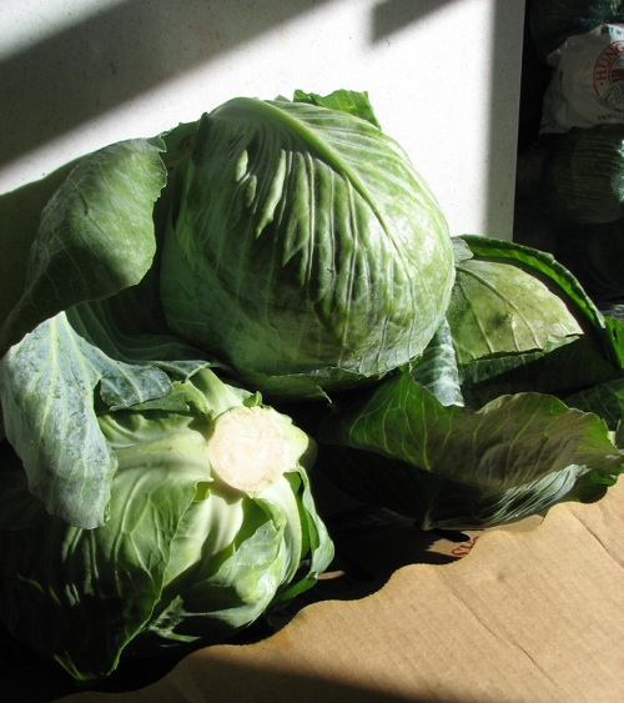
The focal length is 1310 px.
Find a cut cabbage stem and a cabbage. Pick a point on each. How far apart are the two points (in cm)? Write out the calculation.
Cut cabbage stem: pixel (248, 448), depth: about 79.4 cm
Cabbage: pixel (303, 249), depth: about 80.6 cm
Difference across the image: about 12.6 cm
Depth difference = 80.6 - 79.4 = 1.2 cm
Distance = sqrt(difference across the image^2 + depth difference^2) = sqrt(12.6^2 + 1.2^2) = 12.7 cm
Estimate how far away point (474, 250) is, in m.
1.035
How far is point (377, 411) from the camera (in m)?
0.861
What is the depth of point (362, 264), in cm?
81.3
